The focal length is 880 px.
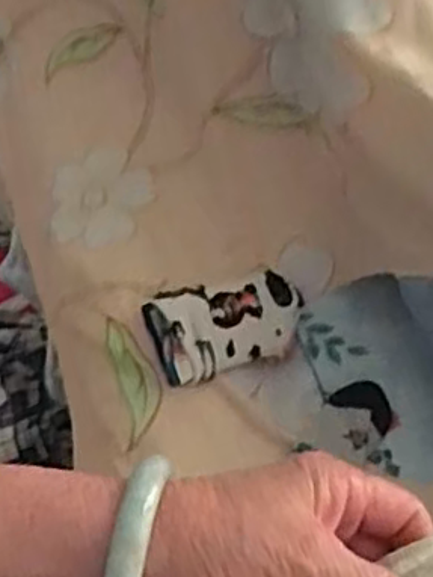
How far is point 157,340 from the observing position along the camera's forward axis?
786 mm

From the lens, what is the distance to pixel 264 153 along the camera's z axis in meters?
0.833

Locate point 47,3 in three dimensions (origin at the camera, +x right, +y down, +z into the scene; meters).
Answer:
(-0.188, -0.315, 0.997)

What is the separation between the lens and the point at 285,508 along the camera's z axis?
320 mm

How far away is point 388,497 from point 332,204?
0.492m

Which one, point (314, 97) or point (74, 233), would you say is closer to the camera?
point (314, 97)

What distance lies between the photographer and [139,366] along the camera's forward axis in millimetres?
787

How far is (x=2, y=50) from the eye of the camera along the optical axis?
98.4 centimetres

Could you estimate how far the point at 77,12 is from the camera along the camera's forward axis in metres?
0.981

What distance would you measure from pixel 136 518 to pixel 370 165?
19.74 inches

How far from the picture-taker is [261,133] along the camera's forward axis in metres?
0.844

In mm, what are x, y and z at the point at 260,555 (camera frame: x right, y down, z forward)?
(15, 94, 307)

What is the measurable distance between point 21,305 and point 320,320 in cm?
56.3

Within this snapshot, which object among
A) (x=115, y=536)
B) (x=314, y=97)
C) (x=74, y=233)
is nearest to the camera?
(x=115, y=536)

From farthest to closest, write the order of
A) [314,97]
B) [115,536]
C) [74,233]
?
[74,233], [314,97], [115,536]

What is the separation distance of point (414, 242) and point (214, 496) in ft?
1.504

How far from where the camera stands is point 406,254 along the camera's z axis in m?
0.736

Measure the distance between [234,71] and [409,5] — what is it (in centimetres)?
21.1

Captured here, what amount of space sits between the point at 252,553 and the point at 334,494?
47 millimetres

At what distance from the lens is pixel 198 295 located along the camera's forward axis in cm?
79.4

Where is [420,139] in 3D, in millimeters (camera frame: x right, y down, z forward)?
(157, -114, 683)

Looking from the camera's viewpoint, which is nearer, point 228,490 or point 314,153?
point 228,490

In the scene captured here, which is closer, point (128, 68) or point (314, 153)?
point (314, 153)
